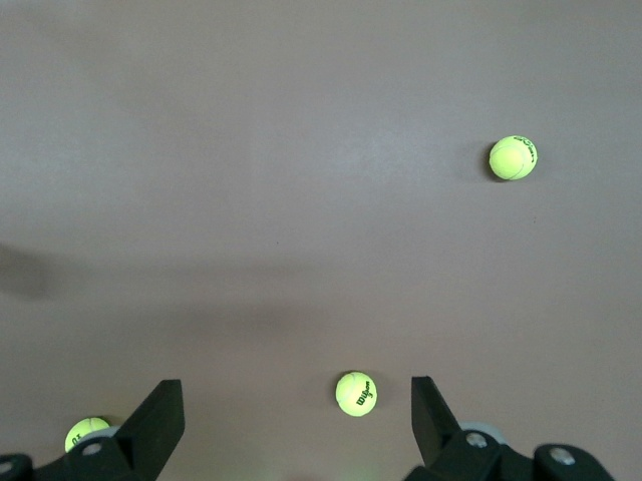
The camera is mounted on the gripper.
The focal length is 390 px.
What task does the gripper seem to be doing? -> Picking up tennis balls
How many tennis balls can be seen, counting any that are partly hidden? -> There are three tennis balls in view.
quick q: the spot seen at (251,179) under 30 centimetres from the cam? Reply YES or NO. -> NO
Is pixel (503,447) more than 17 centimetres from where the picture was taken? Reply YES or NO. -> NO
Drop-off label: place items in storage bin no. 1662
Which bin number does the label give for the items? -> Bin no. 1662
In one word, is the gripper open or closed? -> Open
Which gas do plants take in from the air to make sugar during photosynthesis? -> Plants take in carbon dioxide.
